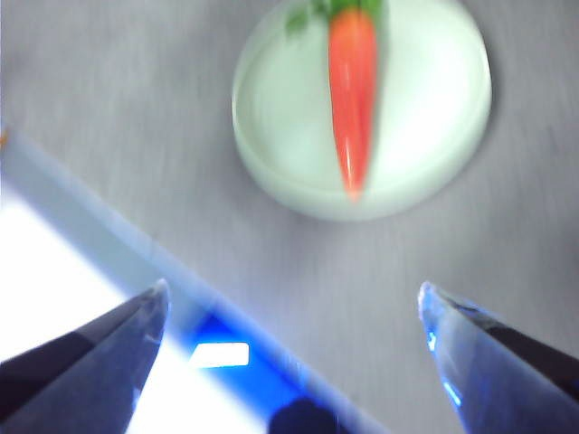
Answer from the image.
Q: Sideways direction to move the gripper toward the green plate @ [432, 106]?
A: Right.
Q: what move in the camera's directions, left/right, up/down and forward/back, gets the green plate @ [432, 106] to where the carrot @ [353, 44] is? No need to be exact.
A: 63 mm left, 43 mm up, 11 mm back.
